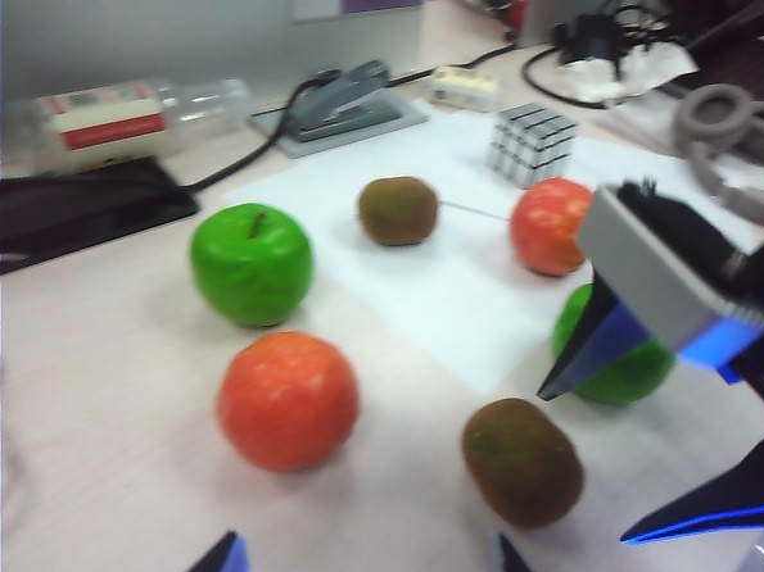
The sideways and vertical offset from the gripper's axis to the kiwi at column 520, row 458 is 5.9 centimetres right and 13.6 centimetres down.
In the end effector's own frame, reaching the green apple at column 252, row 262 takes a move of 9.9 centimetres left, 7.1 centimetres down and 26.6 centimetres forward.
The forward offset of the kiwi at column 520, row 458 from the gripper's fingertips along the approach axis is 16.4 centimetres.
